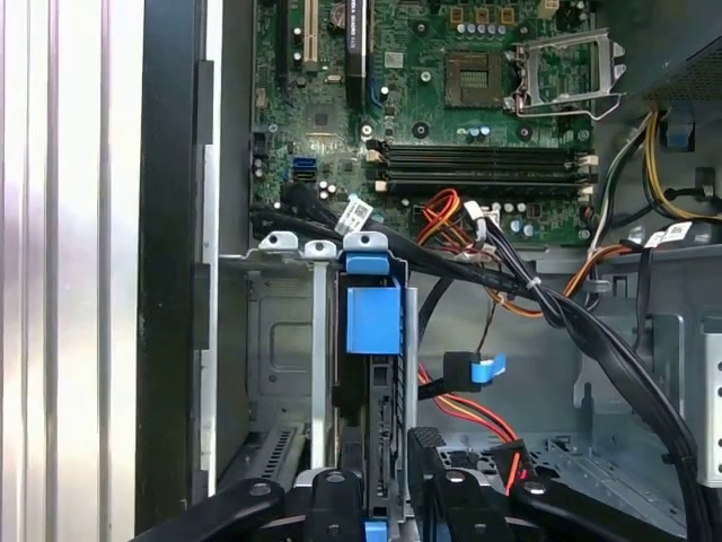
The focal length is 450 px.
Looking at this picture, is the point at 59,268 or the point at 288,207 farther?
the point at 59,268

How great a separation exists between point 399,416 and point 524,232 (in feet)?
0.598

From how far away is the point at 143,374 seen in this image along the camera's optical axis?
158 mm

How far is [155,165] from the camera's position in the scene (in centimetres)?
15.9

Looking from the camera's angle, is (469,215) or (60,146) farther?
(60,146)

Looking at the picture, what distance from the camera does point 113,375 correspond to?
13.09 inches

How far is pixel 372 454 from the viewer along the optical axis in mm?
179

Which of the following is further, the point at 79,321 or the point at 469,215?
the point at 79,321

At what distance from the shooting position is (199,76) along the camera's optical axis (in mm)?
165

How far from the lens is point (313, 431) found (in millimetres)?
178

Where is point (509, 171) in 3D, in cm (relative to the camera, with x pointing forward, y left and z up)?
(31.5, -10.7, 7.4)

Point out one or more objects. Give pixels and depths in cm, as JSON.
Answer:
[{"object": "disk", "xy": [372, 322], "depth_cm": 17.7}]

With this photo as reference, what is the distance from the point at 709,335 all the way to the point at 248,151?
0.894ft

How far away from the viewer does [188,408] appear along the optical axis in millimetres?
160

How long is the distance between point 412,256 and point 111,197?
0.238m

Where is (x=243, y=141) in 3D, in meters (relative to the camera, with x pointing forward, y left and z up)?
(0.291, 0.075, 0.087)

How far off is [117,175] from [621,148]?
1.239 ft

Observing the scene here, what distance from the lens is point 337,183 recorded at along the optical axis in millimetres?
317
